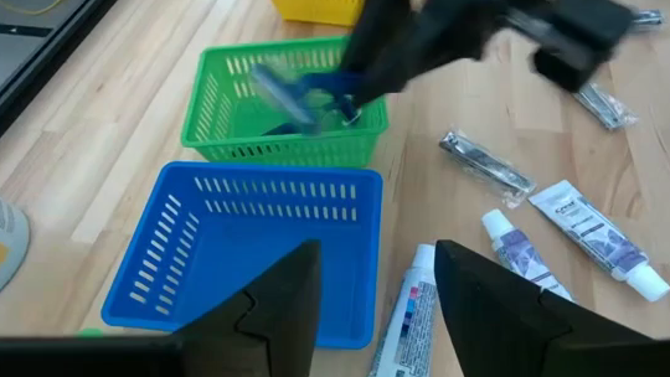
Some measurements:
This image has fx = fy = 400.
The z-distance from the camera to the blue tray at [192, 273] is 29.4 centimeters.
The z-distance from the camera to the razor at [305, 92] is 17.8 centimeters.
The z-distance from the camera to the point at [37, 146] is 38.2 centimeters.
The z-distance from the camera to the point at [518, 289] is 7.3 centimeters.
The z-distance from the camera to the point at [462, 87] is 38.0 centimeters.
The z-distance from the camera to the point at [6, 220] is 30.4 centimeters.
Of the pair the point at [457, 134] and the point at [370, 91], the one farther out is the point at [457, 134].
The point at [206, 301] has a depth from the camera of 28.1 centimeters.
